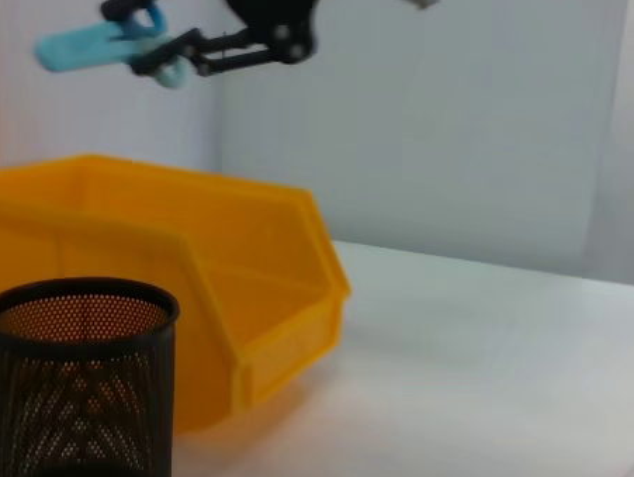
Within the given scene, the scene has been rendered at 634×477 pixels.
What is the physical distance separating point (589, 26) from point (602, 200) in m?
1.961

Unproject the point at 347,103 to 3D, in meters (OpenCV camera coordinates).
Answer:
(0.032, -0.141, 0.886)

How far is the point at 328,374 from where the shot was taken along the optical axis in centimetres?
56.5

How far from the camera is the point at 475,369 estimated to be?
0.593 meters

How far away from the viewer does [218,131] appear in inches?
36.77

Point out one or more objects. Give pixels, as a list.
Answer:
- scissors (103, 44)

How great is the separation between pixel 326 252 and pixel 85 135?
23.7 cm

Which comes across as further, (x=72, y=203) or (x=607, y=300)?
(x=607, y=300)

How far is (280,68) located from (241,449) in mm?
523

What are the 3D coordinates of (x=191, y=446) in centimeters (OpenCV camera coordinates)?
(-6.7, 11.2, 46.4)

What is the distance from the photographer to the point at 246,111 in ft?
3.024

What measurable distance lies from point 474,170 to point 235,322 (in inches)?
15.14

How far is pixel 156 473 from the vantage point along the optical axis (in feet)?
1.219

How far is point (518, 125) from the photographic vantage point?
0.841 meters

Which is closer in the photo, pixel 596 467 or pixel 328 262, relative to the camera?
pixel 596 467

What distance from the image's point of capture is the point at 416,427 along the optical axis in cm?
50.4

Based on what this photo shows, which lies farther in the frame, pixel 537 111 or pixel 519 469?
pixel 537 111

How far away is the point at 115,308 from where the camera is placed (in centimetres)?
40.5
